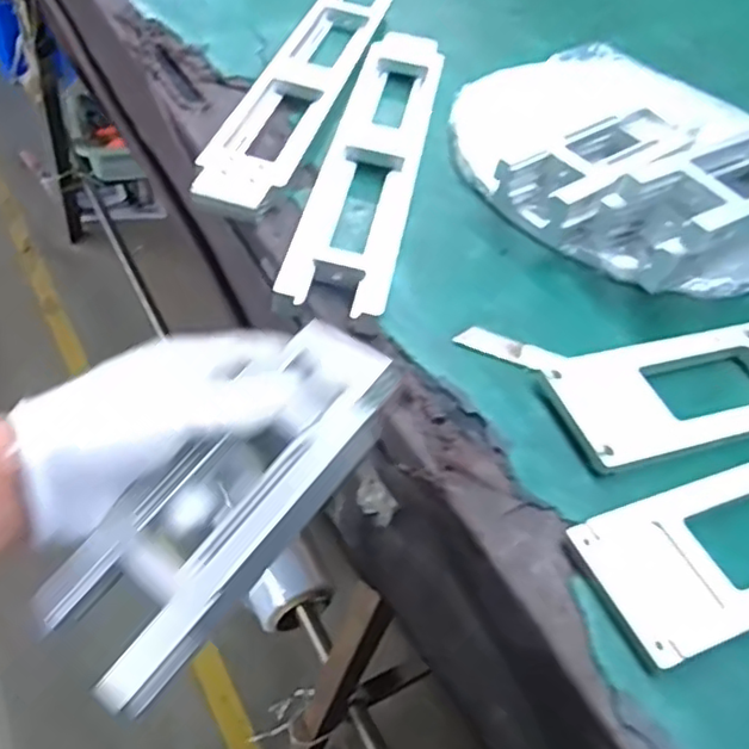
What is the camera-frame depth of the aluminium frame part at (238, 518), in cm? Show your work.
Opposite edges: (393, 363), (93, 689)
True size across the line of sight ≈ 20.5 cm
Size in pixels = √((393 - 93)² + (689 - 363)²) = 443 px
Focal length ≈ 720 px
Depth = focal length · true size / size in pixels = 720 · 20.5 / 443 = 33.3 cm
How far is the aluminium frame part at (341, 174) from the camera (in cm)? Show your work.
Opposite edges: (419, 36), (349, 318)
True size across the line of sight ≈ 24.8 cm
Size in pixels = √((419 - 349)² + (318 - 36)²) = 291 px
Depth = focal length · true size / size in pixels = 720 · 24.8 / 291 = 61.4 cm
